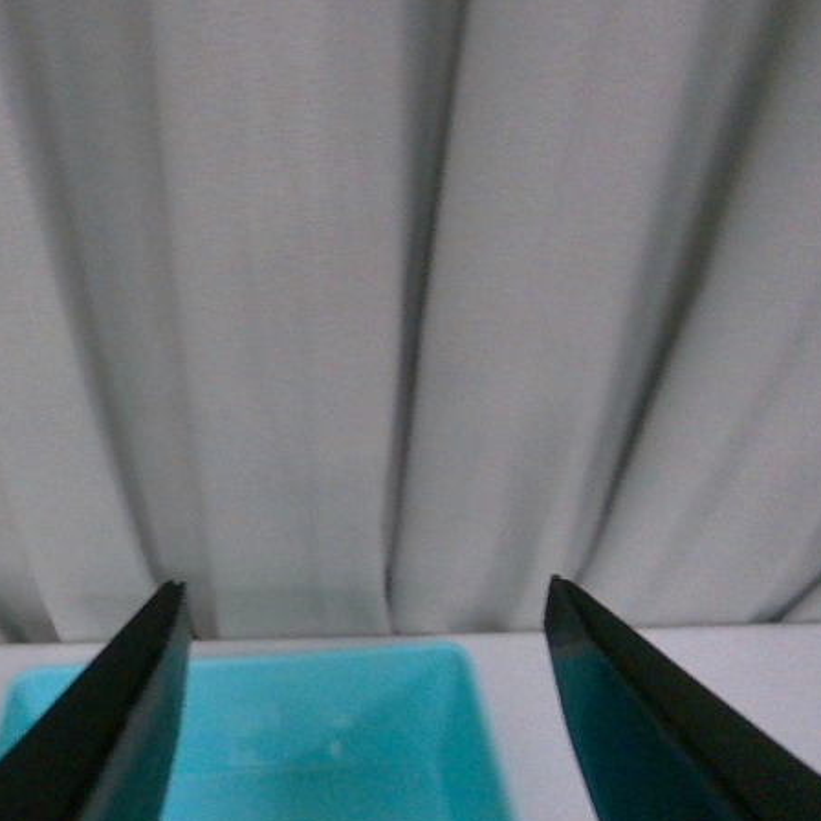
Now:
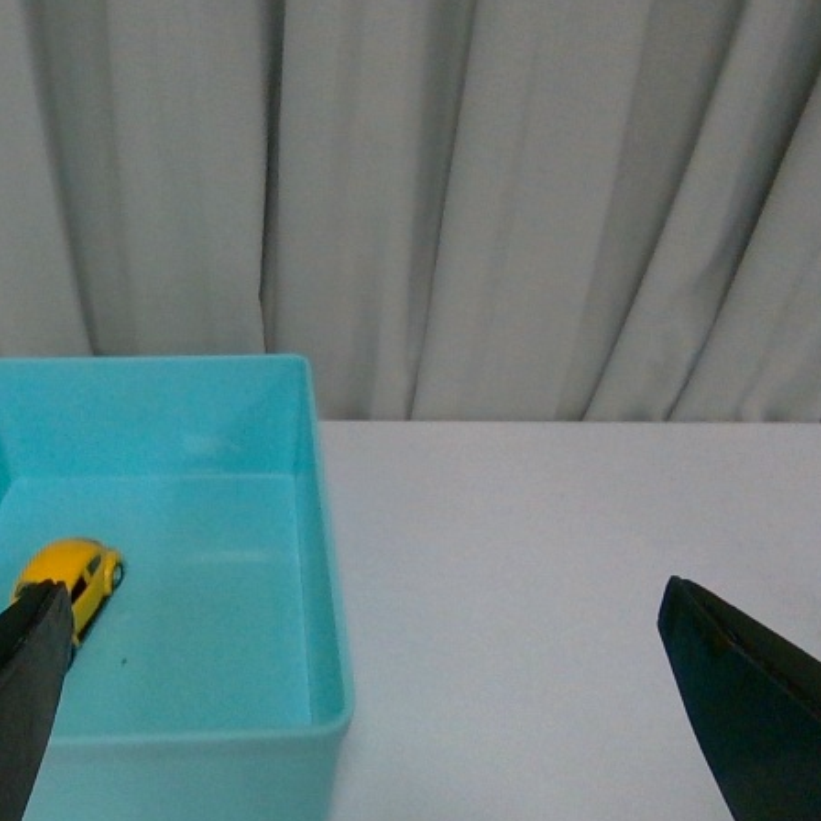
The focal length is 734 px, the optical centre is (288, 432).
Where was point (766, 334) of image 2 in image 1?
out of view
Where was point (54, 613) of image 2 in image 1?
on the gripper
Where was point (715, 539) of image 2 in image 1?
out of view
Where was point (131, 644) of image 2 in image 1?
out of view
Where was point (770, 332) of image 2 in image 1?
out of view
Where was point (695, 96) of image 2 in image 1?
out of view
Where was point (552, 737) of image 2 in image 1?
out of view
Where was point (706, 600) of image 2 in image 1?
on the gripper
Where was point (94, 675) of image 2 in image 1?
out of view
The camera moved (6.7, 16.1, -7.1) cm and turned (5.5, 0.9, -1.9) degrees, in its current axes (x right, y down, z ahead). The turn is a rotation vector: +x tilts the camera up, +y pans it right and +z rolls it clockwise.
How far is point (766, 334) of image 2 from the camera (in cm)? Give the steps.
In image 1: out of view, so can't triangulate
Depth ~ 56.1 cm
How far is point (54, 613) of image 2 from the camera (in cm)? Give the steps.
In image 1: it moves with the camera, so can't triangulate
Depth ~ 9.5 cm
